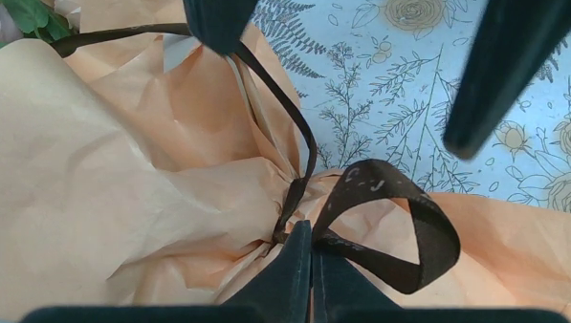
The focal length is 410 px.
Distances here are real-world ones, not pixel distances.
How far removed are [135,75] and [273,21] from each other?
123 millimetres

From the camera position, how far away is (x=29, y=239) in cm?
17.3

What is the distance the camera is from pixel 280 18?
1.028ft

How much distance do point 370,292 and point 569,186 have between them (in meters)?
0.19

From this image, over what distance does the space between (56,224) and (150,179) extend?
4.4 centimetres

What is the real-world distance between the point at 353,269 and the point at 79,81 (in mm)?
139

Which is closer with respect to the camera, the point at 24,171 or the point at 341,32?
the point at 24,171

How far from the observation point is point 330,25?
30.0 cm

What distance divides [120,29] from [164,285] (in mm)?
154

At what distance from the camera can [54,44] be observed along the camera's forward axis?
259 mm

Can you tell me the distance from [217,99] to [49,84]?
0.253ft

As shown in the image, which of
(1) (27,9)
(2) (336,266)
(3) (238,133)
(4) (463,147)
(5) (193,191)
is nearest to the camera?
(4) (463,147)

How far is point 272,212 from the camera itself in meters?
0.19

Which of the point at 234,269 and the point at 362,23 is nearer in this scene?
the point at 234,269

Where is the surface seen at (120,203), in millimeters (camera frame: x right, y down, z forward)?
(-63, 16, 162)

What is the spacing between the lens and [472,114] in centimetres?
6.3

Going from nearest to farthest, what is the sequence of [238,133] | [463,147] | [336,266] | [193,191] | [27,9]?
1. [463,147]
2. [336,266]
3. [193,191]
4. [238,133]
5. [27,9]

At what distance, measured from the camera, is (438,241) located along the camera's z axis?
88 millimetres

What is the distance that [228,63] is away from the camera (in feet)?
0.69

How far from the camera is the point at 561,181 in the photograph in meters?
0.21

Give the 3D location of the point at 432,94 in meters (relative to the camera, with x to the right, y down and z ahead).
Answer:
(0.094, -0.043, 0.255)

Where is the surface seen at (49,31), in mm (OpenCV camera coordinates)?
(-154, -85, 286)
